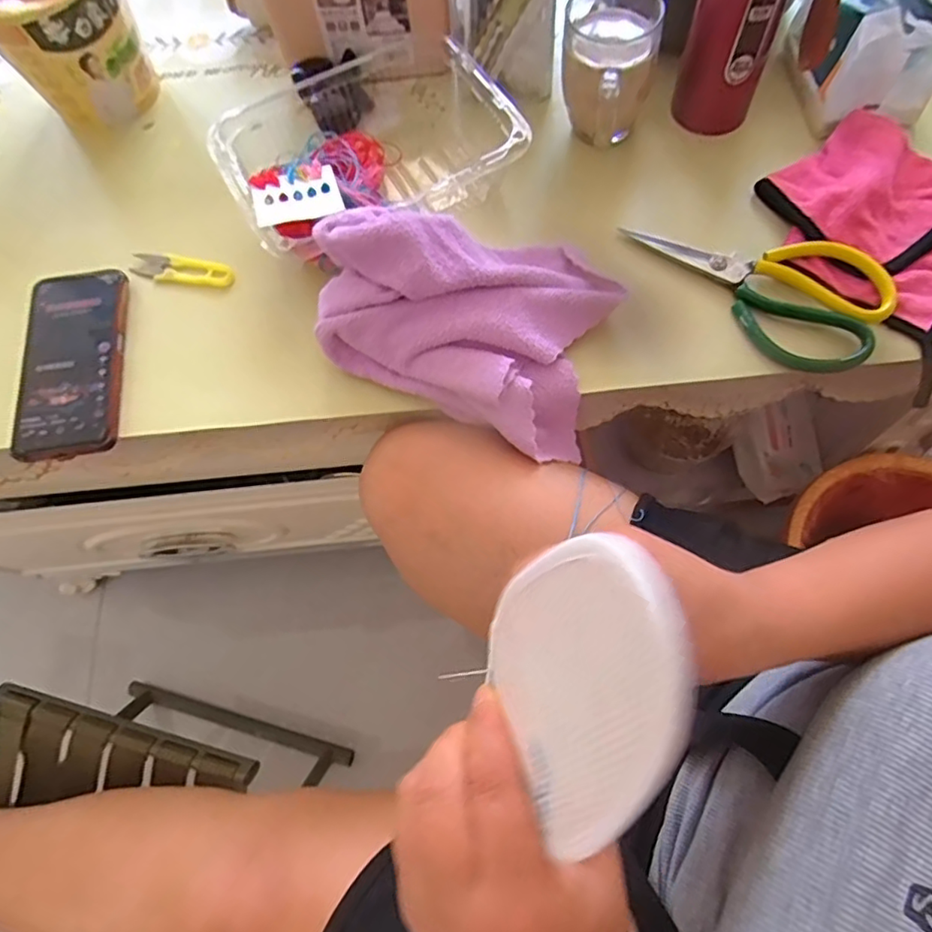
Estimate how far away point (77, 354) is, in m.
0.45
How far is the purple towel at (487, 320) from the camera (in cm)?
44.0
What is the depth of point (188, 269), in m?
0.49
